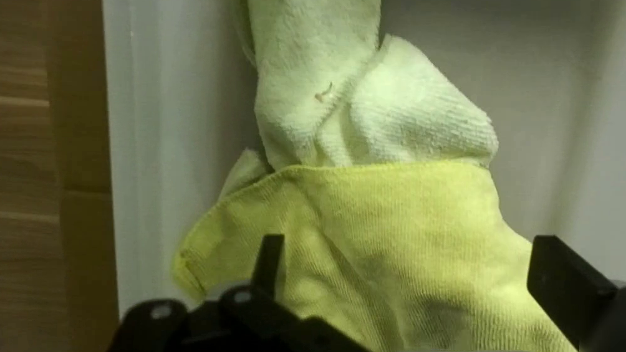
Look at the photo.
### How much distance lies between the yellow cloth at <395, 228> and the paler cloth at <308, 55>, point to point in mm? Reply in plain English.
From the yellow cloth at <395, 228> to the paler cloth at <308, 55> it is 103 millimetres.

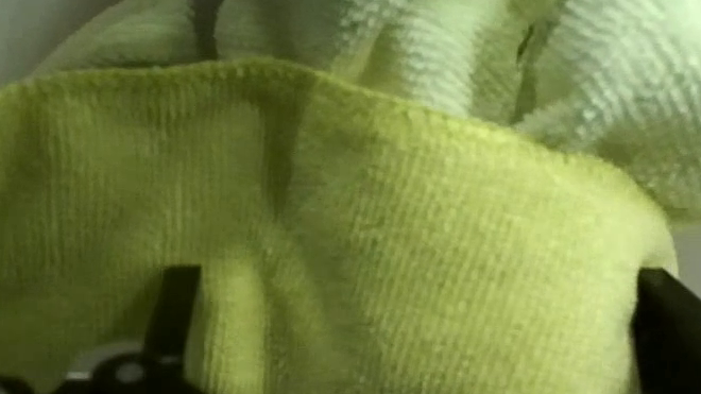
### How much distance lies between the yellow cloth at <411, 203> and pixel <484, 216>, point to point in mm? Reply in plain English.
From the yellow cloth at <411, 203> to pixel <484, 216> it is 12 millimetres.

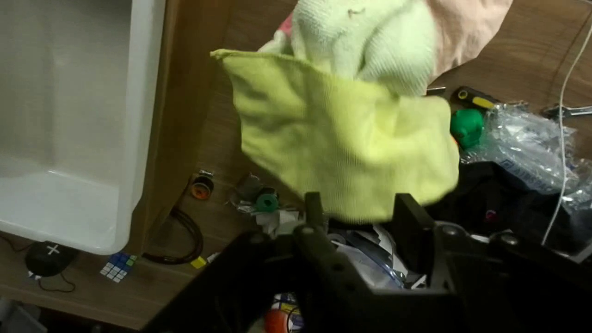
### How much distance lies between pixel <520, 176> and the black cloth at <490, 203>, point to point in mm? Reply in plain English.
From pixel <520, 176> to the black cloth at <490, 203> it is 73 millimetres.

